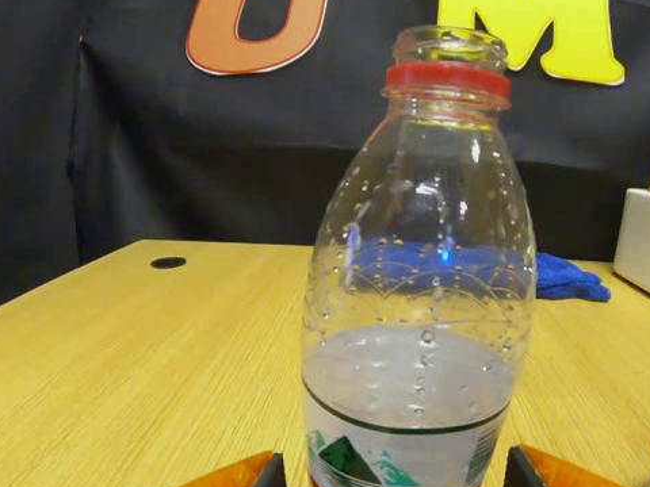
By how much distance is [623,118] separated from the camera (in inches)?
21.75

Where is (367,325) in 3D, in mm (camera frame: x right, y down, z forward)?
(9, 20, 93)

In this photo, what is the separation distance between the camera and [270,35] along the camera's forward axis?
2.238 ft

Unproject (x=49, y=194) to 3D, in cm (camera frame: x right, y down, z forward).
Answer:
(-53.8, -12.2, 71.2)

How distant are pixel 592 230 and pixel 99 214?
2.982 feet

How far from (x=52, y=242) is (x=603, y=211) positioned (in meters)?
0.990

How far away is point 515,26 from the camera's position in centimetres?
58.0

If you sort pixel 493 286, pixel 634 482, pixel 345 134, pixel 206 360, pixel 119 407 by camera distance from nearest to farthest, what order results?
pixel 493 286, pixel 634 482, pixel 119 407, pixel 206 360, pixel 345 134

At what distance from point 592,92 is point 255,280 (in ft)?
1.989

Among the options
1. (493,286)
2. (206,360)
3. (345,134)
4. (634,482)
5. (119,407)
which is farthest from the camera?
(345,134)

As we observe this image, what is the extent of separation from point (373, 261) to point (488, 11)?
71.1 centimetres

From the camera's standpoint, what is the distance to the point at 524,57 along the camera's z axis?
1.921 feet

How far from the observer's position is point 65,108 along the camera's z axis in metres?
0.715

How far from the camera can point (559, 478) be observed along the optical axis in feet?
0.315

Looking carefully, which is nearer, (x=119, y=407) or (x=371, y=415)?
(x=371, y=415)

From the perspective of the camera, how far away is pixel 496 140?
3.71 inches

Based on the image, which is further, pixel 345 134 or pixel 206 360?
pixel 345 134

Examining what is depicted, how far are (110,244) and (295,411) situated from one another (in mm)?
700

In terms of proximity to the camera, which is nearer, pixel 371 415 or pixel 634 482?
pixel 371 415

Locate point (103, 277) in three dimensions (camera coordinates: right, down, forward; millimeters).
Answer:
(-304, 44, 534)

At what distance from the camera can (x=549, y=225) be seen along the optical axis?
0.621 meters

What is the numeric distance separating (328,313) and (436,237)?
0.032m

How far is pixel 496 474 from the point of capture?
185mm
